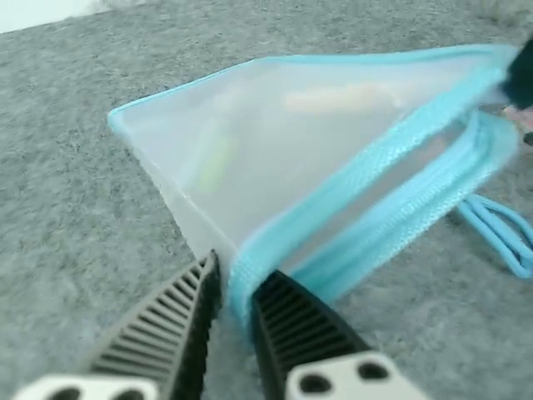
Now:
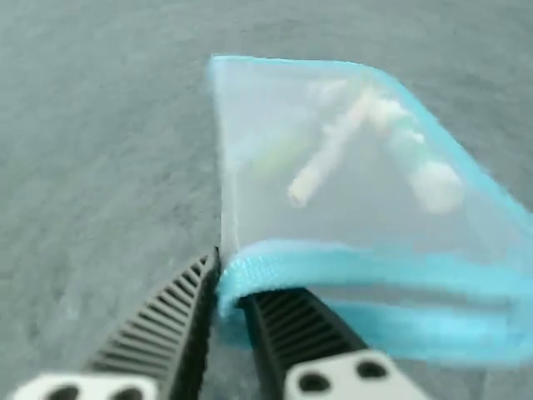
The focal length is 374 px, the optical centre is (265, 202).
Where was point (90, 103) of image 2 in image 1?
out of view
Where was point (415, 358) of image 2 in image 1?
hidden
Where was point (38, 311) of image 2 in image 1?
out of view
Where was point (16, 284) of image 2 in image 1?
out of view
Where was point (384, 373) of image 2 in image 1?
on the gripper
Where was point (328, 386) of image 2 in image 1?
on the gripper
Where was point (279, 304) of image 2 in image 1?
on the gripper
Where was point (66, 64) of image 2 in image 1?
out of view
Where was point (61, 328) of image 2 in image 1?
out of view
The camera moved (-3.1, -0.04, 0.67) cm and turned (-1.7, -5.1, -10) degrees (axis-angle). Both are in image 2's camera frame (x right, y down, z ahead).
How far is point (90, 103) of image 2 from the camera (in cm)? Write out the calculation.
Same point in image 1: out of view, so can't triangulate
Depth: about 24.7 cm
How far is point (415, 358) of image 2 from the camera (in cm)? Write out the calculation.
Same point in image 1: hidden, so can't triangulate
Depth: about 16.5 cm
